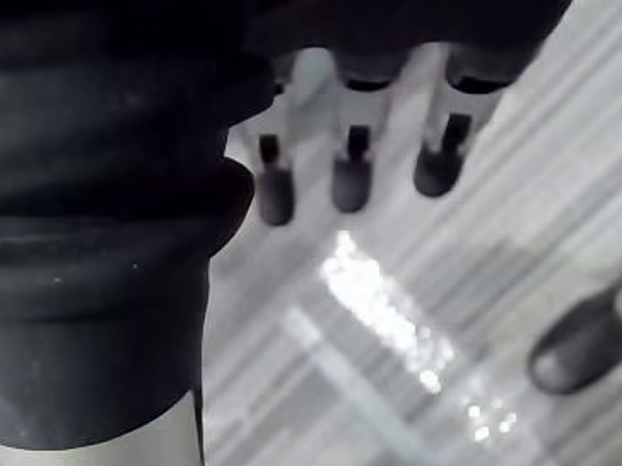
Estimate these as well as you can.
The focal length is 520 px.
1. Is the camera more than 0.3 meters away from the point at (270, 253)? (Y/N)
Y
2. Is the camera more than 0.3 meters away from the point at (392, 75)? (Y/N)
N
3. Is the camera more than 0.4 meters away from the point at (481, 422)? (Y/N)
Y
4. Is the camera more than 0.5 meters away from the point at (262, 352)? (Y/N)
Y
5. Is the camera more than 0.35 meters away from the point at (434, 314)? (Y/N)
Y
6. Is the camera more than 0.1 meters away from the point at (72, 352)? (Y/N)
N
